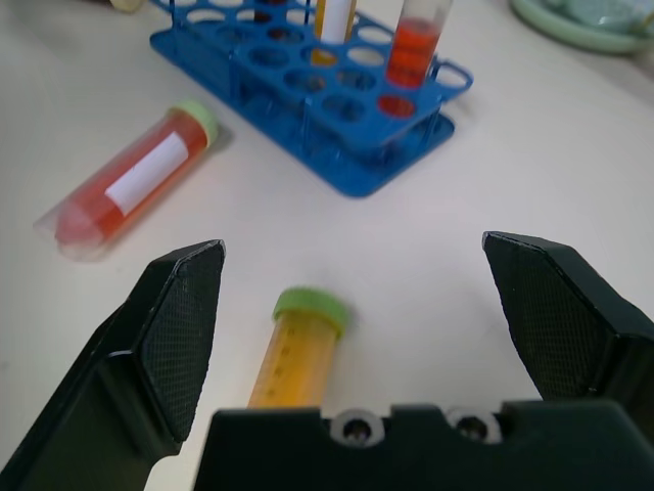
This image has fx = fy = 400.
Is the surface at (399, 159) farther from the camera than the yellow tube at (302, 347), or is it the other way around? The surface at (399, 159).
